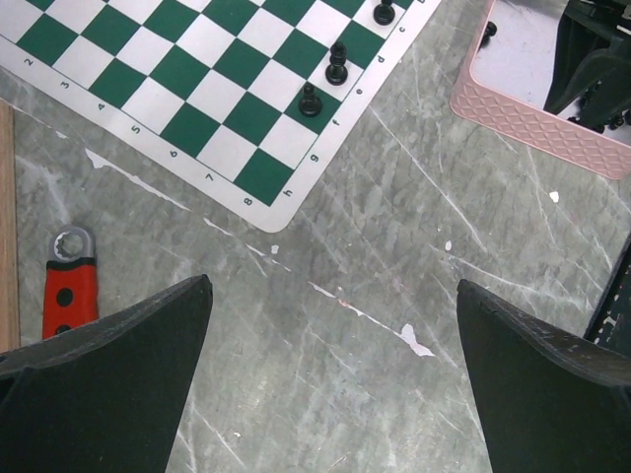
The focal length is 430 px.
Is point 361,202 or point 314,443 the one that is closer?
point 314,443

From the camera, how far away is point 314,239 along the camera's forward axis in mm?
349

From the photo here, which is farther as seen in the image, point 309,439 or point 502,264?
point 502,264

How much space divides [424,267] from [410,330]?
0.05 m

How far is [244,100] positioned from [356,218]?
140mm

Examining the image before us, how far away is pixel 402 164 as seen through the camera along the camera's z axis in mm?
360

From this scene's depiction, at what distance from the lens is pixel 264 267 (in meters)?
0.34

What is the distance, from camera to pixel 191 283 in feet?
0.46

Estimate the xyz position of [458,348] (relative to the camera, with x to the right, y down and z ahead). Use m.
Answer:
(0.115, 0.090, 0.332)

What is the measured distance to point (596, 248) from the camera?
1.135ft

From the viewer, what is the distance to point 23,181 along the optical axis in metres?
0.36

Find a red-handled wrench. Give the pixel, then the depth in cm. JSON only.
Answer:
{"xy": [71, 291], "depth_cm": 32.9}

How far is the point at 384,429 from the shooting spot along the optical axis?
12.66 inches

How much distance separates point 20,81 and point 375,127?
0.30m

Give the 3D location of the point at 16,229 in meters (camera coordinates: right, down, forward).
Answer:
(-0.233, -0.006, 0.350)

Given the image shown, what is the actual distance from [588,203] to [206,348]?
343 mm

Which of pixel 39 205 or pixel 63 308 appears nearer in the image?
pixel 63 308

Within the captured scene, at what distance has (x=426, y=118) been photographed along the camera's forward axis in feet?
1.21
